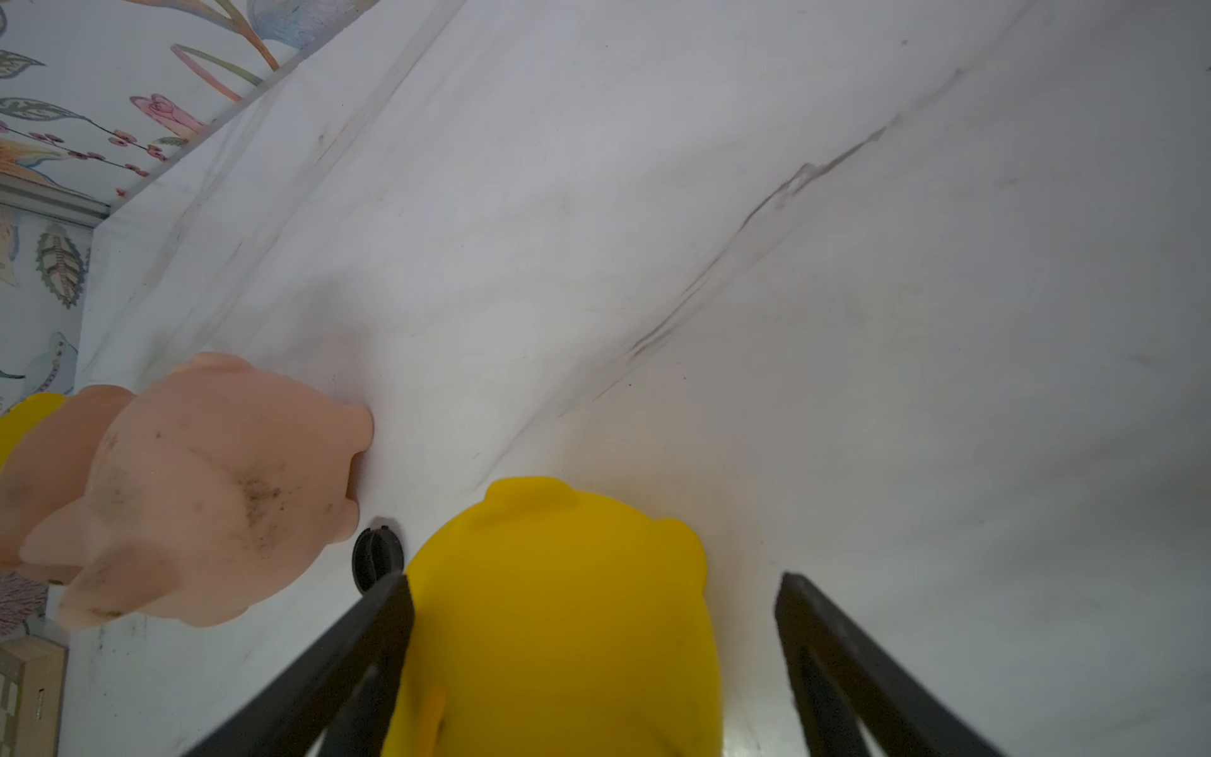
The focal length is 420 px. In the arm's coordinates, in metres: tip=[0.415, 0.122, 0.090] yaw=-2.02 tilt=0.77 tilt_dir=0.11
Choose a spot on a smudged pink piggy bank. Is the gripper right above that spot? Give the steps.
Smudged pink piggy bank: pixel (212, 506)
Where the gripper would land: (685, 537)
Offset right in the picture ≈ -0.184 m
Offset up in the picture ≈ 0.006 m
Picture right, in the arm's axes = (cos(yaw), sin(yaw)) = (cos(-2.02), sin(-2.02)) = (-0.434, -0.901)
Picture up, in the arm's axes = (-sin(yaw), cos(yaw)) = (0.901, -0.434)
Move = offset right · picture right + offset up · picture up = -0.184 · (-0.434, -0.901) + 0.006 · (0.901, -0.434) = (0.085, 0.163) m
New position = tip + move = (0.415, 0.122) + (0.085, 0.163) = (0.500, 0.285) m
Distance to move = √(0.085² + 0.163²) = 0.184 m
Lined up (within 0.02 m)? 0.184 ≥ 0.02, so no
